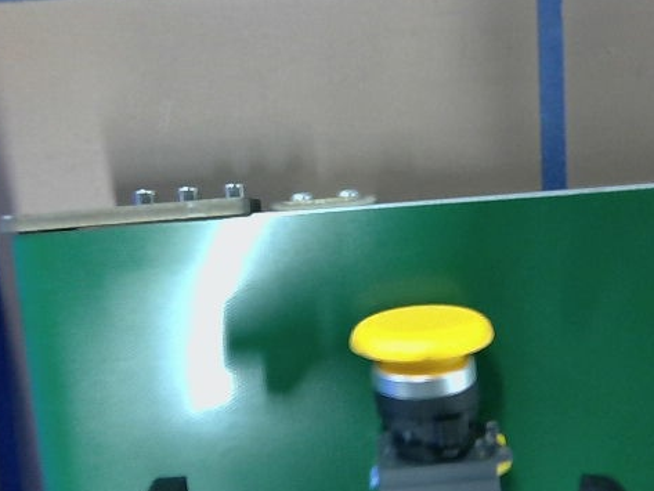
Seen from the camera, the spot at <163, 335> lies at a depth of 20.5 centimeters.
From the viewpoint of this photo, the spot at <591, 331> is 19.8 centimeters away.
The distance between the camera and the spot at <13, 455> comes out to 28.3 centimeters.
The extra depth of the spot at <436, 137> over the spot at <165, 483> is 12.2 centimeters.
